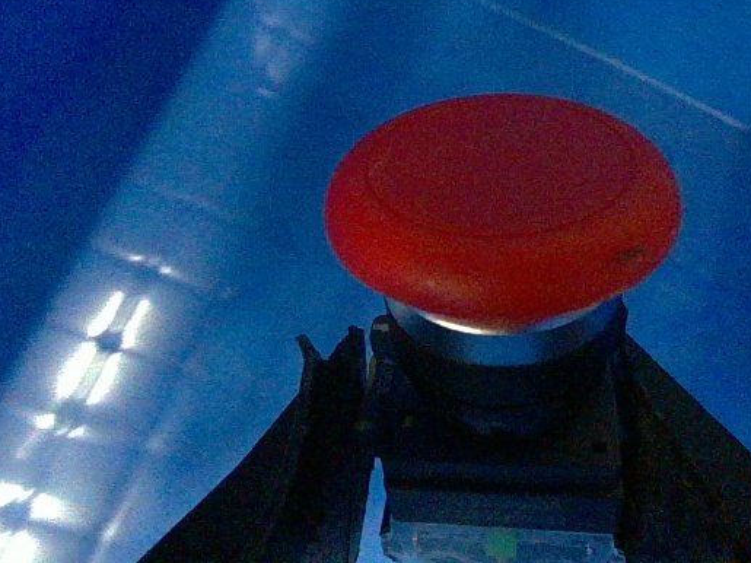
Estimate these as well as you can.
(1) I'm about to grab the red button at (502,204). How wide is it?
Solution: 4.2 cm wide.
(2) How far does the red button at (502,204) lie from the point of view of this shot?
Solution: Somewhere near 6.5 cm.
